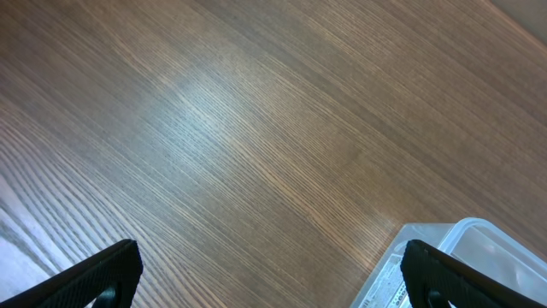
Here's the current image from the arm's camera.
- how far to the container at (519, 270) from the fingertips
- My estimate: 37.0 centimeters.
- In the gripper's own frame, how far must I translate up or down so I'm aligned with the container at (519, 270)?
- Go 18.5 centimeters down.
